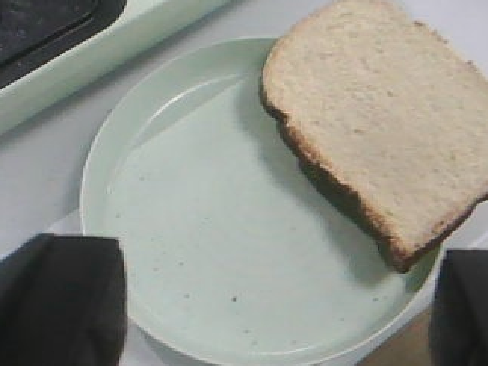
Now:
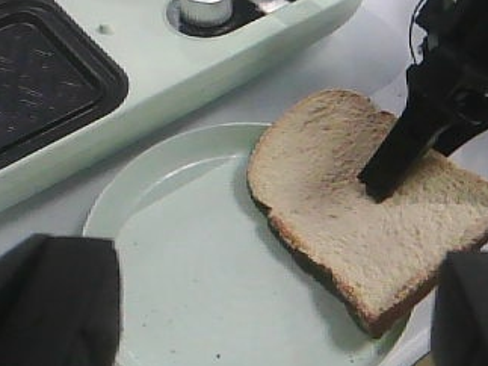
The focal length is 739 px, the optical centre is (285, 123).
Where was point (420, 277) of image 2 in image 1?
[458, 212]
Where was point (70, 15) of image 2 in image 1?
out of view
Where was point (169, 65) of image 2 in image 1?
out of view
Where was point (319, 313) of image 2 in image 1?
[342, 247]
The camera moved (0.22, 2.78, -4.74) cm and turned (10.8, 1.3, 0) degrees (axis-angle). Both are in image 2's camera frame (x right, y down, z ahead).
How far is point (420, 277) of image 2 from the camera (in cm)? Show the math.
Match in image 1: (458, 212)
Lens distortion: small
Corrected for the turn = (458, 212) rotated by (-10.8, -1.3, 0) degrees = (447, 358)
Disparity in y = 358 − 277 = 81 px
Pixels from centre = 358 − 123 = 235 px
Depth = (focal length × move down − pixels from centre × move ahead) / disparity = (739 × 2.78 − 235 × (-4.74)) / 81 = (2054.42 − (-1113.9)) / 81 = 3168.32 / 81 = 39.1 cm
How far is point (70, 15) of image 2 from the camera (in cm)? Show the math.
Match in image 1: out of view, so can't triangulate
Estimated depth ≈ 47.2 cm
